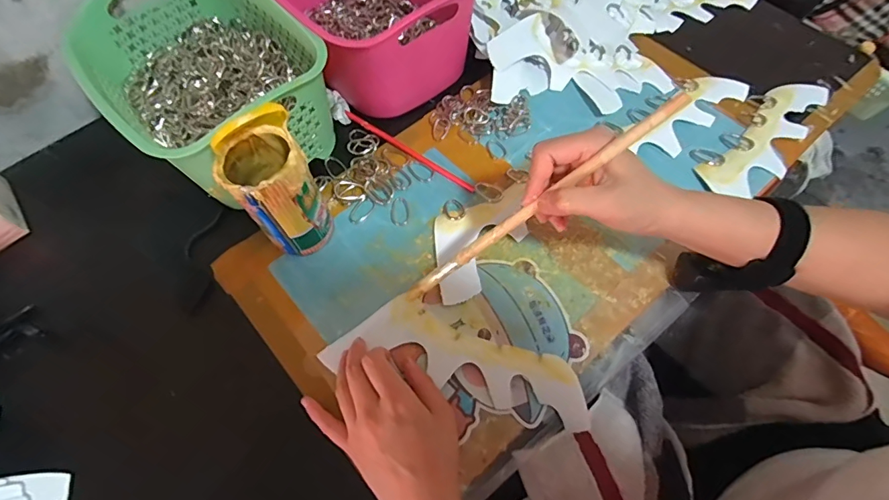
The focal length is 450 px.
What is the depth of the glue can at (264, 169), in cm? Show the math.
Opposite edges: (247, 113), (307, 255)
Actual size across the view: about 14.0 cm
Size in the image = sqrt((307 - 247)^2 + (255 - 113)^2) = 154 px
Distance from the camera = focal length * actual size / size in the image = 450 * 14.0 / 154 = 40.9 cm
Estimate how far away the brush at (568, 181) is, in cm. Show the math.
Opposite edges: (408, 297), (688, 95)
Actual size across the view: about 26.9 cm
Size in the image = sqrt((688 - 408)^2 + (297 - 95)^2) = 345 px
Distance from the camera = focal length * actual size / size in the image = 450 * 26.9 / 345 = 35.1 cm
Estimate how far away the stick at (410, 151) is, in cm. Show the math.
Opposite edges: (345, 112), (474, 191)
Actual size across the view: about 17.0 cm
Size in the image = sqrt((474 - 345)^2 + (191 - 112)^2) = 151 px
Distance from the camera = focal length * actual size / size in the image = 450 * 17.0 / 151 = 50.7 cm
